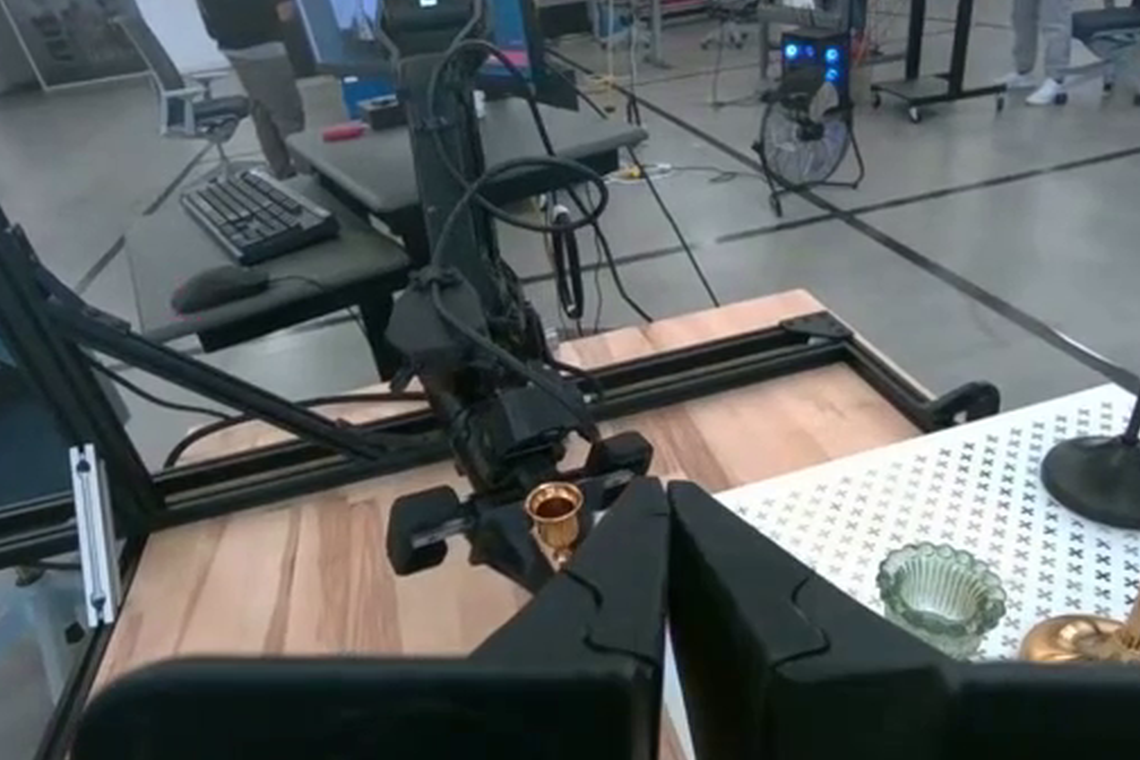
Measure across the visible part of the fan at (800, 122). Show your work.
True size ≈ 55.9 cm
Endpoints: (787, 75), (818, 184)
Size in the image = sqrt((818 - 787)^2 + (184 - 75)^2) = 113 px
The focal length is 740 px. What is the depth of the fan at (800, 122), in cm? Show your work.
Distance = focal length * true size / size in the image = 740 * 55.9 / 113 = 366.1 cm
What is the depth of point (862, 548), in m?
0.376
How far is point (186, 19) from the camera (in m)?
4.608
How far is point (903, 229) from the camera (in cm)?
322.5
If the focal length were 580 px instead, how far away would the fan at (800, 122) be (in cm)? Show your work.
Distance = focal length * true size / size in the image = 580 * 55.9 / 113 = 286.9 cm
